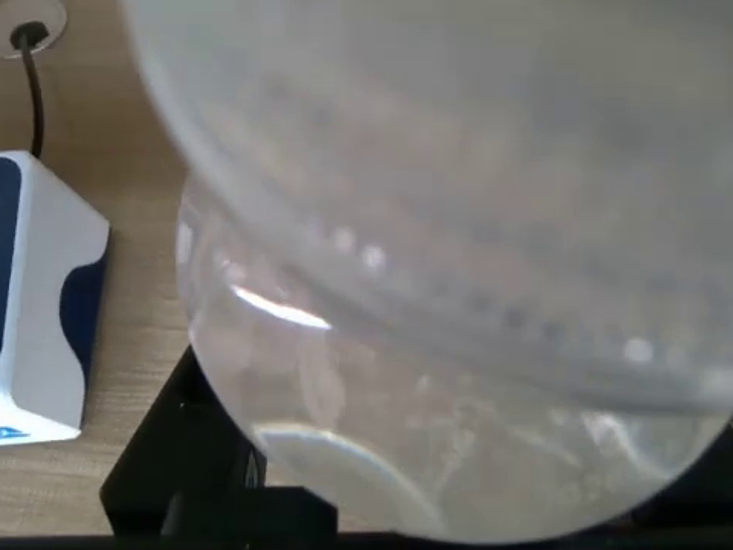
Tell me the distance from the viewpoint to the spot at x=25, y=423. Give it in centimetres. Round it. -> About 19 centimetres
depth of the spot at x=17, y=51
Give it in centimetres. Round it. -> About 31 centimetres
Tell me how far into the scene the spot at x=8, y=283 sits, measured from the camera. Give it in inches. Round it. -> About 7 inches
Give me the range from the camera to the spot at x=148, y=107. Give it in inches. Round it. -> About 11 inches
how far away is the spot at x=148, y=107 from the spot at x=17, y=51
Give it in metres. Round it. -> About 0.11 metres
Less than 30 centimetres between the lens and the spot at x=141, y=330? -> Yes
